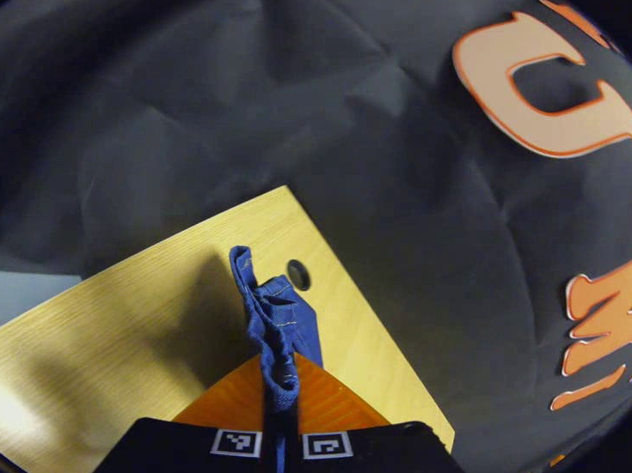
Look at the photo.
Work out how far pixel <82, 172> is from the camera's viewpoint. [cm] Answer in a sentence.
From the viewpoint of this photo, pixel <82, 172> is 44.8 centimetres away.
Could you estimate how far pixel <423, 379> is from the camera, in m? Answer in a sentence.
Measured from the camera, pixel <423, 379> is 0.644 metres away.
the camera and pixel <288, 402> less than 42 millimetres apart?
no
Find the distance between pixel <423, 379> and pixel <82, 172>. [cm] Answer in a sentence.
Pixel <82, 172> lies at a distance from pixel <423, 379> of about 107.6 centimetres.
